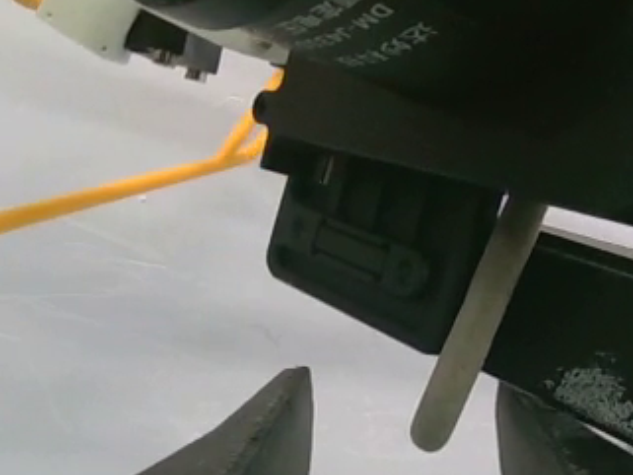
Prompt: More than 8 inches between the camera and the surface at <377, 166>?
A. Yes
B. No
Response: B

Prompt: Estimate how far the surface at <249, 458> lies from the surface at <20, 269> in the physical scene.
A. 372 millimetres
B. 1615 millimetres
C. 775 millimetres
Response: A

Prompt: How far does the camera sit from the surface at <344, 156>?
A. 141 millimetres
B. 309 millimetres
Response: A

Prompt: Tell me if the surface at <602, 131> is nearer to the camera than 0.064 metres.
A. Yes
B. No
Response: B

